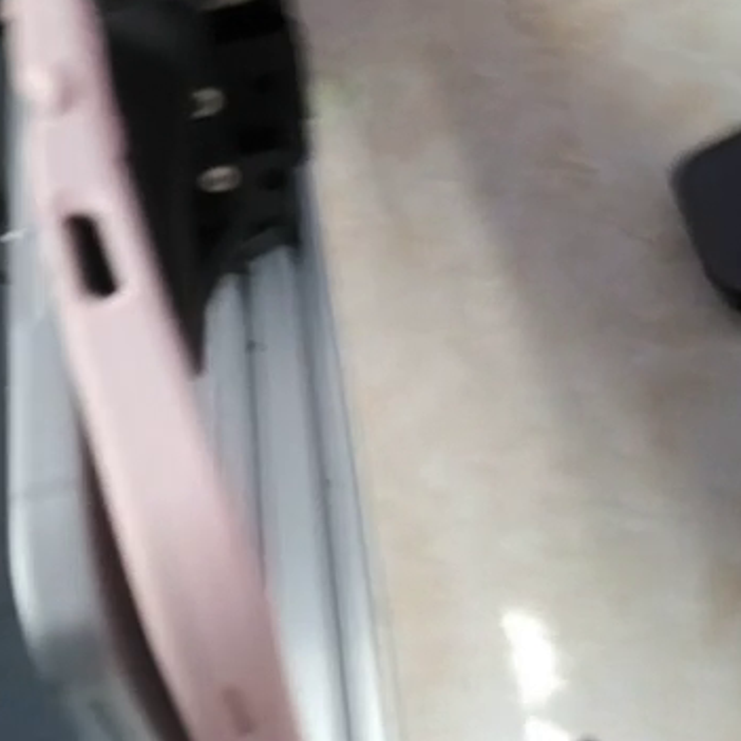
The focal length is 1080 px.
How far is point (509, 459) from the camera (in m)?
0.358
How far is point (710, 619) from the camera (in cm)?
27.9
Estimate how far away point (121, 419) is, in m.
0.106
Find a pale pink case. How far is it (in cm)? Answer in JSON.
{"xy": [184, 545], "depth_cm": 9.5}
